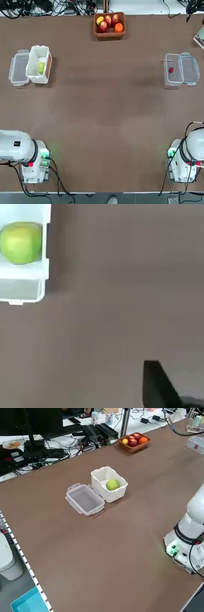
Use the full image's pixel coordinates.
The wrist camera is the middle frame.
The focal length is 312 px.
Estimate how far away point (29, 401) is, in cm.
70.8
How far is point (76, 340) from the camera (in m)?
0.67
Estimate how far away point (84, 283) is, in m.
0.64
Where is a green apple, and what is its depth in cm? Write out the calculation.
Position in the image: (20, 243)
Opposite edges: (20, 222), (20, 264)
Apparent size = 264 - 222 = 42 px
True size ~ 7.3 cm
Depth = focal length * true size / apparent size = 312 * 7.3 / 42 = 54.2 cm
